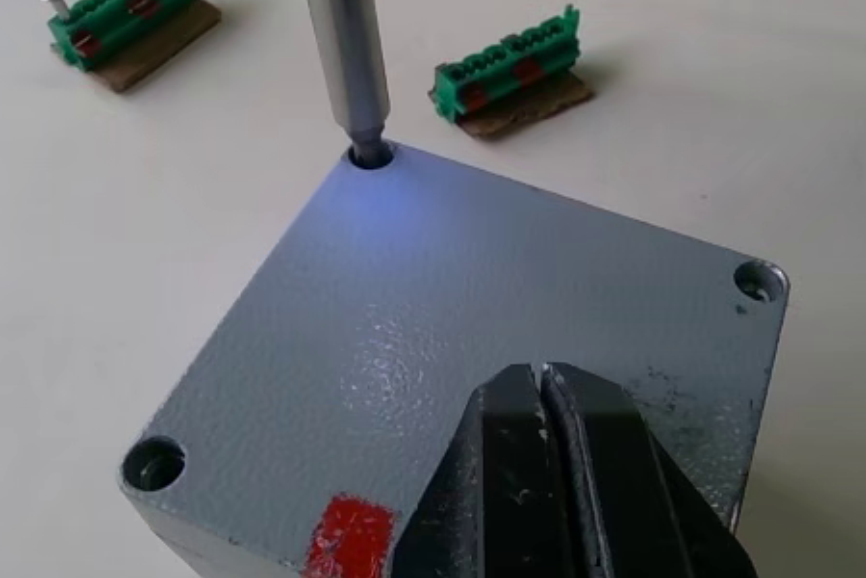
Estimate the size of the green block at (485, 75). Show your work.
Real size ≈ 4.6 cm
Opposite edges: (433, 100), (577, 33)
Apparent size = √((577 - 433)² + (100 - 33)²) = 159 px
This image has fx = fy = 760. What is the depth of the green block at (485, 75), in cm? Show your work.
Distance from the camera = focal length · real size / apparent size = 760 · 4.6 / 159 = 22.0 cm
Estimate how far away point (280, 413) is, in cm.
10.2
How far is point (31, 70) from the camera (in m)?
0.212
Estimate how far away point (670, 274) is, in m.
0.116
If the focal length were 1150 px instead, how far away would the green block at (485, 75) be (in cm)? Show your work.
Distance from the camera = focal length · real size / apparent size = 1150 · 4.6 / 159 = 33.3 cm
